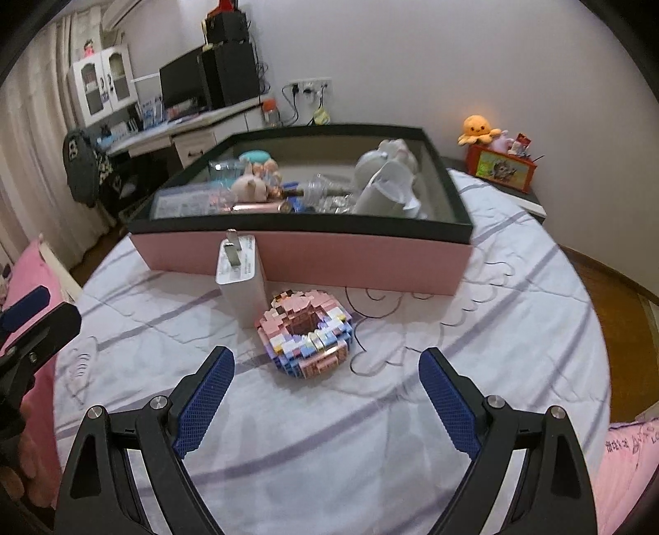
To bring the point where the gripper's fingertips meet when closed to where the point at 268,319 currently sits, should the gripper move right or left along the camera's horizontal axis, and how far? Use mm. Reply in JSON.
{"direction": "left", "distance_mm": 33}

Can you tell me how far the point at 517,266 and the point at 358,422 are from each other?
7.06 inches

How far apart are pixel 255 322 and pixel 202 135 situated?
1.14m

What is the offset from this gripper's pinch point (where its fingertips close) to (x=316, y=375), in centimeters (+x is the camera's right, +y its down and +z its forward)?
(-0.5, 1.5, 0.6)

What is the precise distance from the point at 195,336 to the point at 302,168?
25.1 centimetres

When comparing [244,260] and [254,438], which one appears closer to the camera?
[254,438]

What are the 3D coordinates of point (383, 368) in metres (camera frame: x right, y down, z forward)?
(0.033, 0.048, 0.134)

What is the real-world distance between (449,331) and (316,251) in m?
0.10

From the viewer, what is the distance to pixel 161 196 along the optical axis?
0.654ft

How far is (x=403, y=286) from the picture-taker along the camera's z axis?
16.4cm

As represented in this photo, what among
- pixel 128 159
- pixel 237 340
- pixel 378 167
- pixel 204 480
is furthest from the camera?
pixel 128 159

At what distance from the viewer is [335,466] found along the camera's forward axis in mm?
100

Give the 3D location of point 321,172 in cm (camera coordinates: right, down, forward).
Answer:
(-0.3, -13.9, 29.8)

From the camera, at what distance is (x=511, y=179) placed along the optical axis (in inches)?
33.03

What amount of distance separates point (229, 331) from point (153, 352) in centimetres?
6.2

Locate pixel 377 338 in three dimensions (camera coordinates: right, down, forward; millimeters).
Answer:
(32, 33, 147)

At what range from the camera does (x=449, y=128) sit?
975 millimetres

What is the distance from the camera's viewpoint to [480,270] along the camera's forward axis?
0.17m

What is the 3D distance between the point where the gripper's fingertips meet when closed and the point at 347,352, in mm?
15

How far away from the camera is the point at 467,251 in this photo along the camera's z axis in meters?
0.13

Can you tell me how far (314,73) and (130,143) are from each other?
1.23 metres

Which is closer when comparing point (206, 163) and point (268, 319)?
point (268, 319)

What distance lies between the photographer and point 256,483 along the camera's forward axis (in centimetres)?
9.4

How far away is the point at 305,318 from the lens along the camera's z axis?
0.463ft

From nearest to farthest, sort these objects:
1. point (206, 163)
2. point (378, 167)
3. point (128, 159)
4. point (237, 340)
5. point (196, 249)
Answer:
point (237, 340) → point (196, 249) → point (378, 167) → point (206, 163) → point (128, 159)

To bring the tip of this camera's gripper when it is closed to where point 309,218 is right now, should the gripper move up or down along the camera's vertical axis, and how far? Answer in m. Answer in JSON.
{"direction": "up", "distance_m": 0.073}

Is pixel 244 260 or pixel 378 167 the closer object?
pixel 244 260
